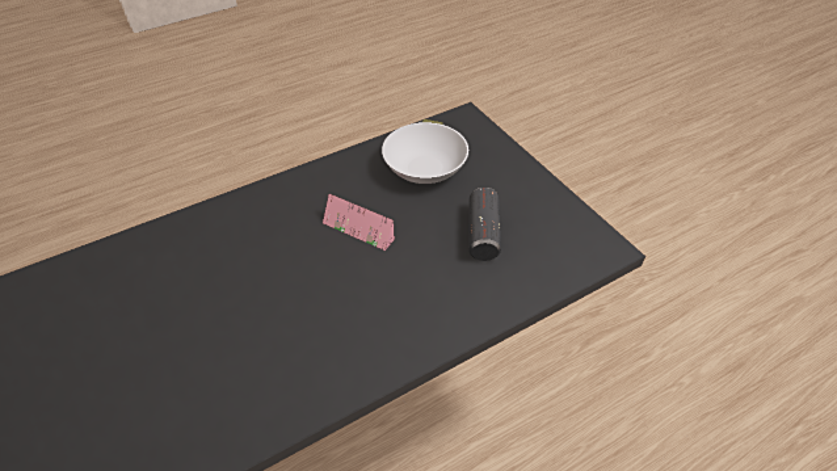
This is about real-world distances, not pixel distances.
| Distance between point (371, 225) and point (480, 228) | 18.9 cm |
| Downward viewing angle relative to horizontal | 47 degrees |
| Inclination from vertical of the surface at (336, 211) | 32 degrees |
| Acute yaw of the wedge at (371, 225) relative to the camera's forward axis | 60 degrees |
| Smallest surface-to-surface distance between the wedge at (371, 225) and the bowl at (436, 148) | 10.9 cm |
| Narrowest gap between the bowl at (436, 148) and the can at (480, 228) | 5.7 cm |
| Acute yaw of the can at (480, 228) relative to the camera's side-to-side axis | 87 degrees |
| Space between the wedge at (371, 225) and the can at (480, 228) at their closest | 13.0 cm |
